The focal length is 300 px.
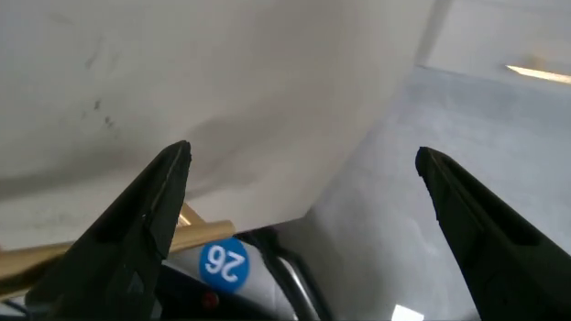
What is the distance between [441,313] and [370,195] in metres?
0.28

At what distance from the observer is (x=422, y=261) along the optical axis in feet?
2.15

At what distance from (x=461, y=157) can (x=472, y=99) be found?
13.0 cm

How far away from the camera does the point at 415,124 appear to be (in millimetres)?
687

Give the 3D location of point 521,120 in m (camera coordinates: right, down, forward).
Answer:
(0.493, -0.084, 0.629)

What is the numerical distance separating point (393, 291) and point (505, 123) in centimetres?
43.5

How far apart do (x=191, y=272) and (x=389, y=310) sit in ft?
1.47

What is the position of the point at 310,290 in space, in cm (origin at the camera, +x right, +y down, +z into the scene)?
(4.1, 21.5, 49.8)

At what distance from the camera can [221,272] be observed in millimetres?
510

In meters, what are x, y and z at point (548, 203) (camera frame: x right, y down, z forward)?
(0.527, 0.085, 0.602)

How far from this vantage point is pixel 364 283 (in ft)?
2.26

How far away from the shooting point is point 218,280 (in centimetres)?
50.9

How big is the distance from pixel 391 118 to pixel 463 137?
0.15 meters

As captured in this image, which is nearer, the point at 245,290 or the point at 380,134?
the point at 245,290

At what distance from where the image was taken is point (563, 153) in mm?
605

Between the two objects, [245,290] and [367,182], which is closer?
[245,290]

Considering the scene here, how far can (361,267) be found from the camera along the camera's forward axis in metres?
0.69

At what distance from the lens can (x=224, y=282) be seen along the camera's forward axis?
1.667 ft

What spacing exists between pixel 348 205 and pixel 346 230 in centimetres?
5.8

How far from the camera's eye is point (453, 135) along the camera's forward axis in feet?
2.17
